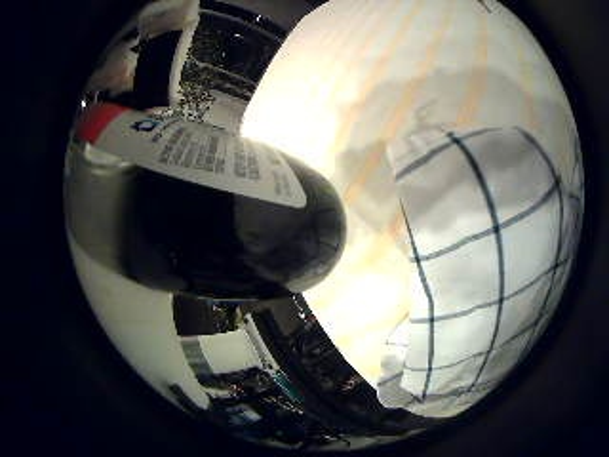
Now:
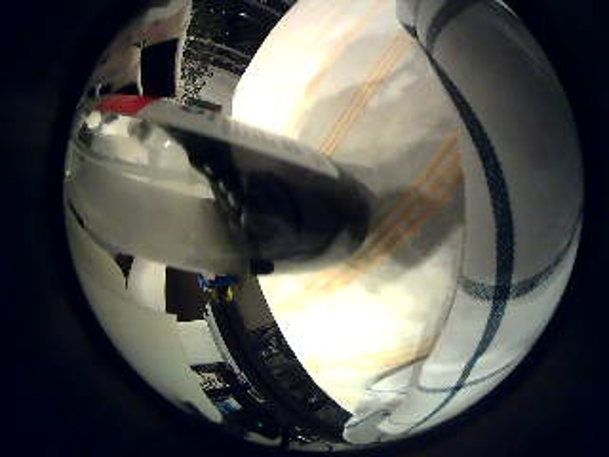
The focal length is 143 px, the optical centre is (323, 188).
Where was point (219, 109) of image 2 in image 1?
[222, 131]
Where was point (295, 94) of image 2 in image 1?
[318, 150]
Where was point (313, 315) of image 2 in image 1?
[346, 297]
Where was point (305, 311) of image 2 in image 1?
[340, 296]
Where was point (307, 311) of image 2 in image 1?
[342, 295]
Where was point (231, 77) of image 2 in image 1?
[232, 100]
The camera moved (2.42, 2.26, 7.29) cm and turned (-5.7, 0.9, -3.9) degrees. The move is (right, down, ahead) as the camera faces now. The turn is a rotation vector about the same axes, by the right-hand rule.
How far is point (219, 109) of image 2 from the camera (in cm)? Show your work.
Same point in image 1: (222, 131)
Lens distortion: too large to triangulate
Depth ≈ 173.0 cm
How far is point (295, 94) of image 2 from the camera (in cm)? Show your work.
Same point in image 1: (318, 150)
Lens distortion: too large to triangulate
Depth ≈ 13.9 cm
